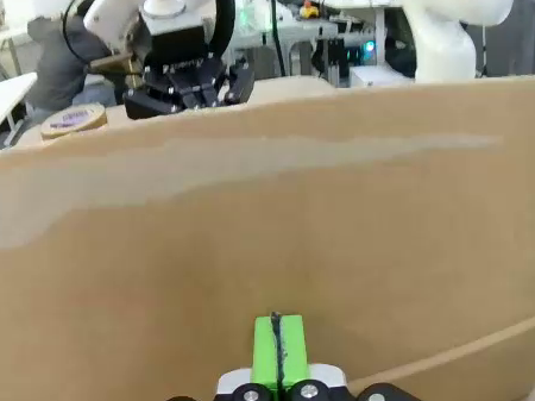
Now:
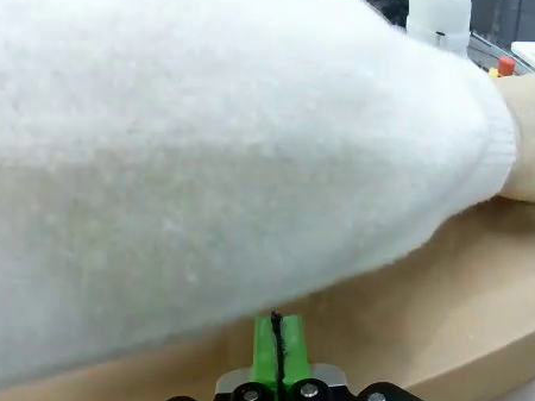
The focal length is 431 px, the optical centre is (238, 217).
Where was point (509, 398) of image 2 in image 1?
out of view
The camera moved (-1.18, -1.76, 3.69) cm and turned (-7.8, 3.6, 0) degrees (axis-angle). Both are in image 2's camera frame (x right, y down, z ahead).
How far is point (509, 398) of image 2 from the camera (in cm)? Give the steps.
Same point in image 1: out of view, so can't triangulate
Estimated depth ≈ 22.8 cm
